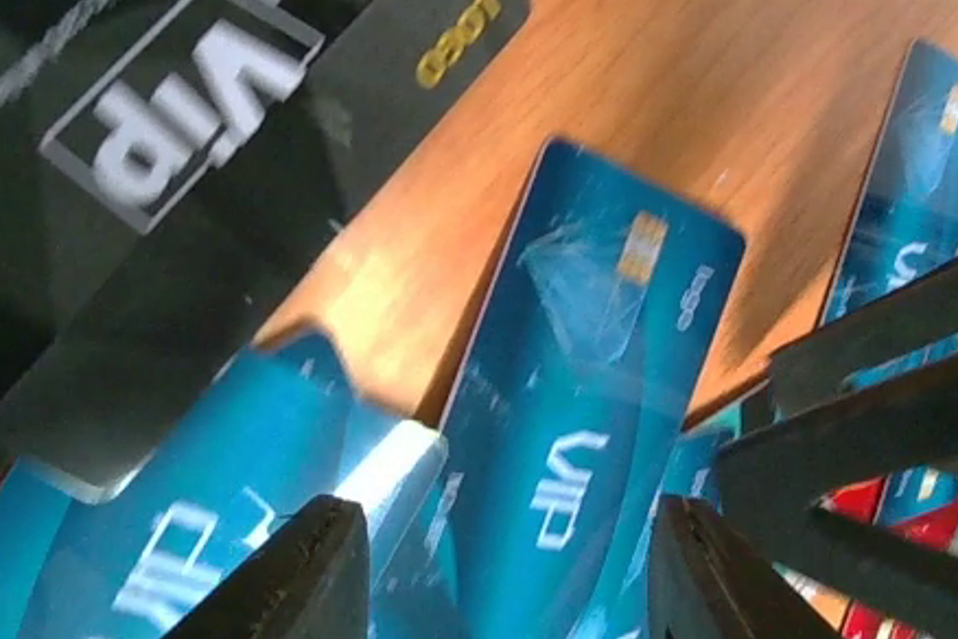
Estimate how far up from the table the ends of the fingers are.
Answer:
Approximately 3.6 cm.
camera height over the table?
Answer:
Approximately 9.8 cm.
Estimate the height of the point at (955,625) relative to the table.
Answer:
Approximately 6.3 cm.
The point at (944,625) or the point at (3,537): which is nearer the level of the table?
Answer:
The point at (3,537).
